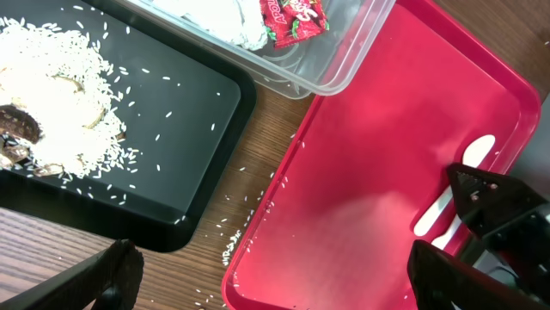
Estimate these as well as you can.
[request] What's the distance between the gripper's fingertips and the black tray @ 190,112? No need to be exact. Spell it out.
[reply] Twenty-one centimetres
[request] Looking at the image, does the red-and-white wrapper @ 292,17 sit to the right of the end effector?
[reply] Yes
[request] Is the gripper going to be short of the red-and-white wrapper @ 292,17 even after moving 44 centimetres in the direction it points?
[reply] No
